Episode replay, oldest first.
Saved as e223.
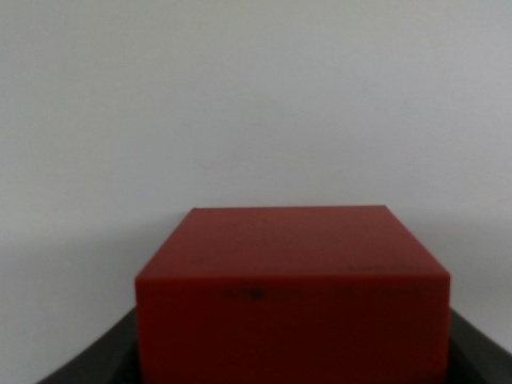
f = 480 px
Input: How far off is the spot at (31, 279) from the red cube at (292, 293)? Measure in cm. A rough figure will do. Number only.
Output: 8
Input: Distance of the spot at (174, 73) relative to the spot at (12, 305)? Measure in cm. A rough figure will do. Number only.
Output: 7
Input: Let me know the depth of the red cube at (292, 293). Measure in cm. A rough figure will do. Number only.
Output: 8
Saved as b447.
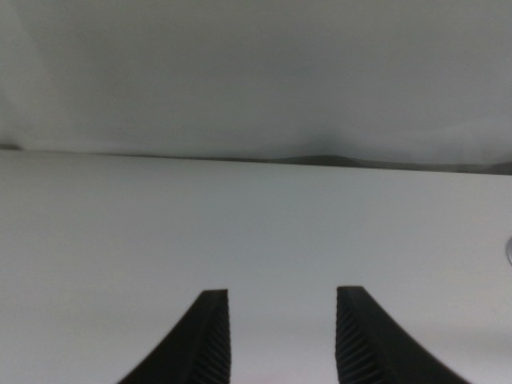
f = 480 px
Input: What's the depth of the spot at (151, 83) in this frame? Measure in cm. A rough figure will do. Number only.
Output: 49
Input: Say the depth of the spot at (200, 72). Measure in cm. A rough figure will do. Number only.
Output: 48
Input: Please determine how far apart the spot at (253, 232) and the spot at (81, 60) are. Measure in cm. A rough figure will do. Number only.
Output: 24
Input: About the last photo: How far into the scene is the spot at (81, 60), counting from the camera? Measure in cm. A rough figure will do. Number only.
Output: 47
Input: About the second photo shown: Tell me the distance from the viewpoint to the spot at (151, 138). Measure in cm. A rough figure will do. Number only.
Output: 56
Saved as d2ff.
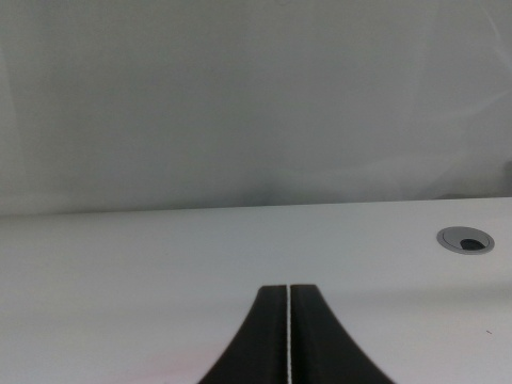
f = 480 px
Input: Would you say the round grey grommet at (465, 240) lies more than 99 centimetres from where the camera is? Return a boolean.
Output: False
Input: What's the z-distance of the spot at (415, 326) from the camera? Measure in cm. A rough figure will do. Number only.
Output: 39
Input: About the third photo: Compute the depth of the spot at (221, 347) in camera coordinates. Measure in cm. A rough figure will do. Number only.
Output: 38
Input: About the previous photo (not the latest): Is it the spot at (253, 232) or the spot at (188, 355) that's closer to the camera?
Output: spot at (188, 355)
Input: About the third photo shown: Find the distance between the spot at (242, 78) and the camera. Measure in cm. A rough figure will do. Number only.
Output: 55
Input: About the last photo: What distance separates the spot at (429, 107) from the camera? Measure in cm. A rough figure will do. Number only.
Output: 59
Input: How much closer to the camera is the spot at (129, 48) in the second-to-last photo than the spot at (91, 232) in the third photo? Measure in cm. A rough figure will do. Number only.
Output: 11
